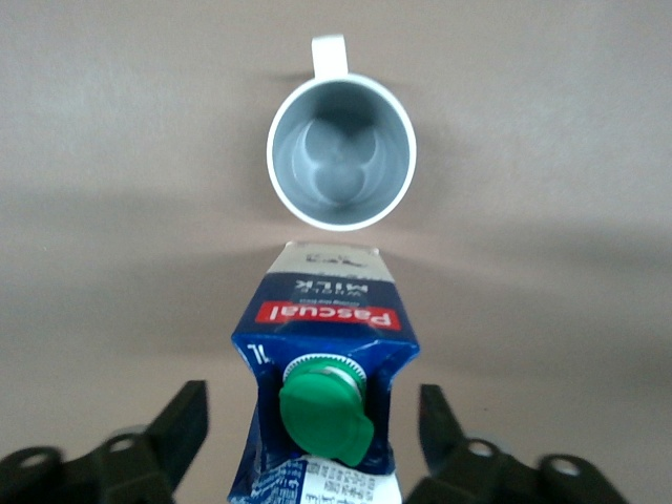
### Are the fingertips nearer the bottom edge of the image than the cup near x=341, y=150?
Yes.

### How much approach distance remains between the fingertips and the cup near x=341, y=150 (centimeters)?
Approximately 15.7 cm.

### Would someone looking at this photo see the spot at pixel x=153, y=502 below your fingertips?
Yes.

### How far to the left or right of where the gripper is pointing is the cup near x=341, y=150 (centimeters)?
Right by 1.2 cm.

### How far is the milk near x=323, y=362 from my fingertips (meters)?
Approximately 0.035 m.

